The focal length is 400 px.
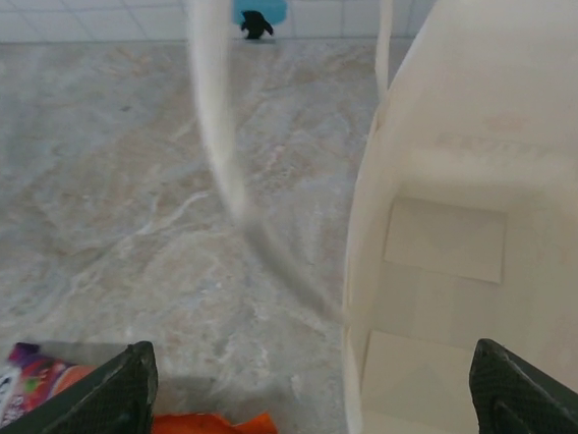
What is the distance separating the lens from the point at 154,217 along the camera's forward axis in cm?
43.9

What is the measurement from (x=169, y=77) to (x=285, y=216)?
23.6 centimetres

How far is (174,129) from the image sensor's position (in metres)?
0.469

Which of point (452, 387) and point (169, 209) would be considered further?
point (169, 209)

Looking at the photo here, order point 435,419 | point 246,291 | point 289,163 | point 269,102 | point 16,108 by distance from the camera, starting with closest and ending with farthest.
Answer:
point 435,419, point 246,291, point 289,163, point 269,102, point 16,108

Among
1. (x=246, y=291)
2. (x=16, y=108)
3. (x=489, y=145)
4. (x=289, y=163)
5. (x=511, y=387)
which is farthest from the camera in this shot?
(x=16, y=108)

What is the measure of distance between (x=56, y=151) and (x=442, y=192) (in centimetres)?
44.4

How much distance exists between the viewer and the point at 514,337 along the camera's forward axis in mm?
345

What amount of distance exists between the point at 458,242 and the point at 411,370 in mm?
127

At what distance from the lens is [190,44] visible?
503 millimetres

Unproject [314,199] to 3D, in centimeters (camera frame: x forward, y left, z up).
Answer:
(41.5, -2.7, 1.9)

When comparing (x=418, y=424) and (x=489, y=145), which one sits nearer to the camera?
(x=489, y=145)

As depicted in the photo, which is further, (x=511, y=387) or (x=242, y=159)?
(x=242, y=159)

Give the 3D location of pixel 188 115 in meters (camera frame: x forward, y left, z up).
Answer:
(0.472, 0.117, 0.119)

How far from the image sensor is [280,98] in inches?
18.09

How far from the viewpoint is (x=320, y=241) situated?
1.314ft

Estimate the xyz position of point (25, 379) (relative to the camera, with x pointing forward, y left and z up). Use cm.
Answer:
(37.3, 24.2, -14.9)

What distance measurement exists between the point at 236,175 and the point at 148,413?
35.9 cm

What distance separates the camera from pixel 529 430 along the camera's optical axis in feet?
0.224

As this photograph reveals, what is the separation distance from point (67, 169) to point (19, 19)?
0.753 feet

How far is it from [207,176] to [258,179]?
2.33 inches

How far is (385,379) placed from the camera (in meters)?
0.353

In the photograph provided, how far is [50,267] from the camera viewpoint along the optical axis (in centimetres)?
44.1
